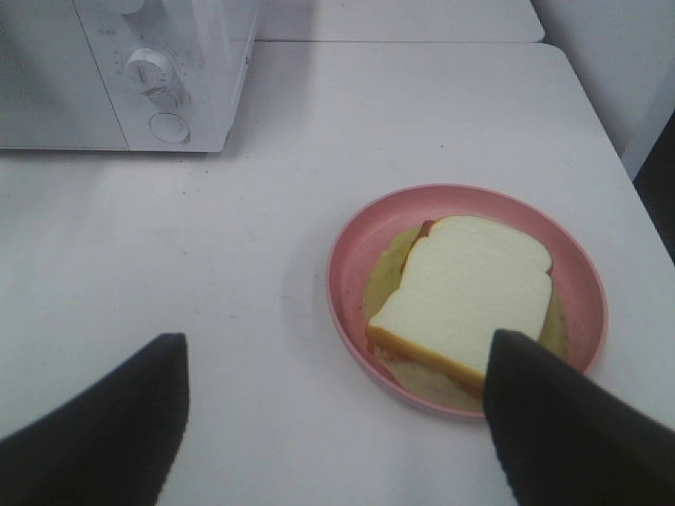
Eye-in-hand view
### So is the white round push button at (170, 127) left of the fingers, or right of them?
left

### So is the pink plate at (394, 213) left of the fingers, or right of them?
right

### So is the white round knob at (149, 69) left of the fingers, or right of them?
left

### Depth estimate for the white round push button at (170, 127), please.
49.9 cm

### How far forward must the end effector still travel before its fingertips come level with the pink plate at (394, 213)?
33.7 cm

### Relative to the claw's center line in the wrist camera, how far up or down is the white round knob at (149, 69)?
4.2 cm up

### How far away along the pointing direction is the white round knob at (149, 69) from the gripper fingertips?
35.6 cm

